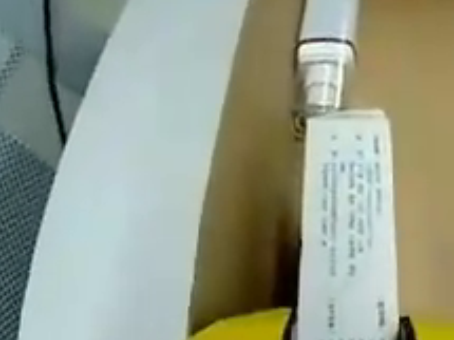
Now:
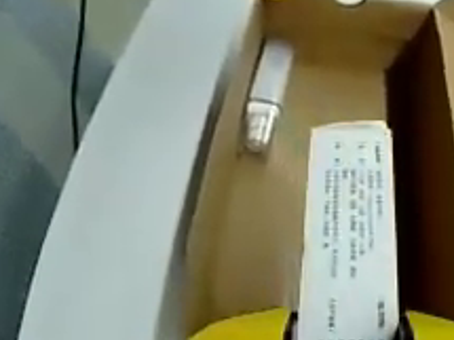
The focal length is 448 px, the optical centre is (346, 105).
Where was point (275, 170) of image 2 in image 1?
hidden
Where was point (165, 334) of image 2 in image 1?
out of view
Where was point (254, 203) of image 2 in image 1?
hidden
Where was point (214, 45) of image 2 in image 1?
out of view
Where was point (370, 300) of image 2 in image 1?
on the gripper
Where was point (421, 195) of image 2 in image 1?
out of view
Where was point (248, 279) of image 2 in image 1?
out of view
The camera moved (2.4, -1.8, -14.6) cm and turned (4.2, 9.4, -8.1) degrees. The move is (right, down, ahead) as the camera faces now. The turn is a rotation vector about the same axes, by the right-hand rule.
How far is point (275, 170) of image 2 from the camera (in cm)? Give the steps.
Same point in image 1: hidden, so can't triangulate
Depth ≈ 35.2 cm
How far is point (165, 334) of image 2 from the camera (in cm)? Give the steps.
Same point in image 1: out of view, so can't triangulate
Depth ≈ 25.7 cm
